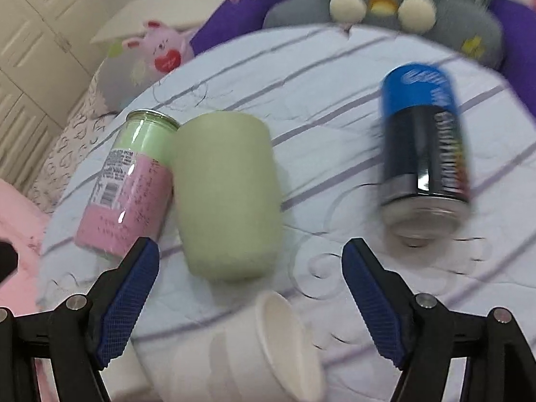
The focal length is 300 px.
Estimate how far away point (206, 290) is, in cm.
21.4
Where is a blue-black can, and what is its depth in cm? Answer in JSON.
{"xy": [424, 154], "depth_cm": 15.0}
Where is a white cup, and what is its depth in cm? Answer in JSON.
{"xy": [258, 360], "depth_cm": 11.7}
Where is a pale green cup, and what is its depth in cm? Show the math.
Position in the image: (223, 164)
Edge pixels: (175, 203), (279, 188)
Apparent size = √((279 − 175)² + (203 − 188)²) = 105 px
Physical size ≈ 7.3 cm
Distance = focal length × physical size / apparent size = 300 × 7.3 / 105 = 20.9 cm
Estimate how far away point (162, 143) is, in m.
0.248
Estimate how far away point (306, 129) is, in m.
0.261
